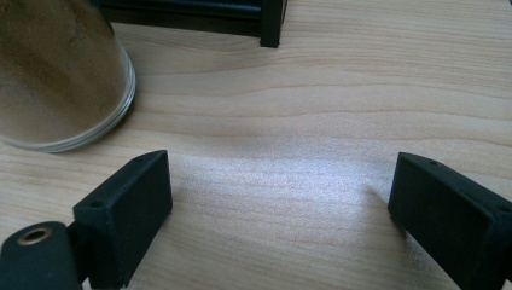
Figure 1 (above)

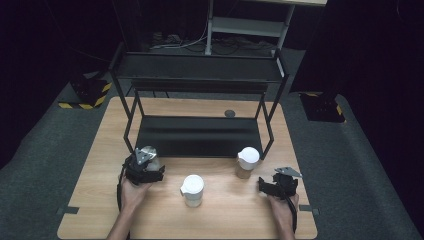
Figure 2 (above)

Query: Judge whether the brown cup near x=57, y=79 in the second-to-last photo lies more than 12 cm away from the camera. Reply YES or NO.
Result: NO
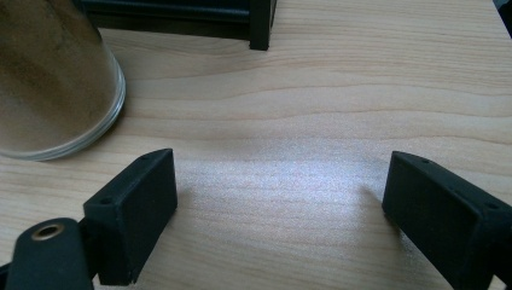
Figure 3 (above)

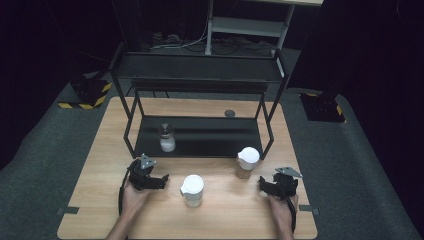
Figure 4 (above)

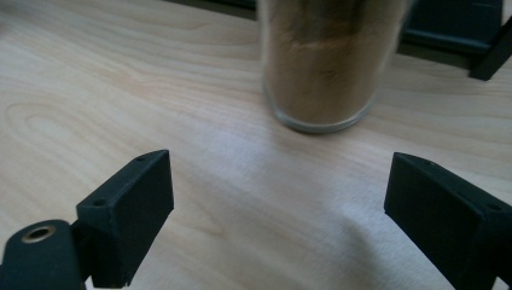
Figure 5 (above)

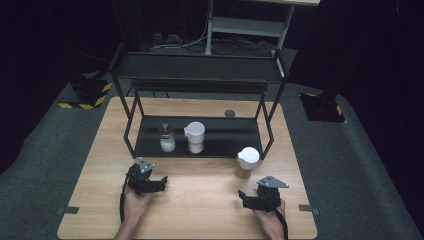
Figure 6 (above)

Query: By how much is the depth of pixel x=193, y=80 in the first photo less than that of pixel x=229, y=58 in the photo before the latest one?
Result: 4.5 cm
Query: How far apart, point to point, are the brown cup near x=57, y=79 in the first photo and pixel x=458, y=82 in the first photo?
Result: 13.0 cm
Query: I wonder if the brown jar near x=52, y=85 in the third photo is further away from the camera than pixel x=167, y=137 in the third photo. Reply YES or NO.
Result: NO
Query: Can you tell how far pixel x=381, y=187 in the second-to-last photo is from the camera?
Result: 9.9 cm
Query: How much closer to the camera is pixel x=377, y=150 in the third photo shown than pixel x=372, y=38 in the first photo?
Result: 2.1 cm
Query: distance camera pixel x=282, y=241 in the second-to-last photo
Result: 9.5 cm
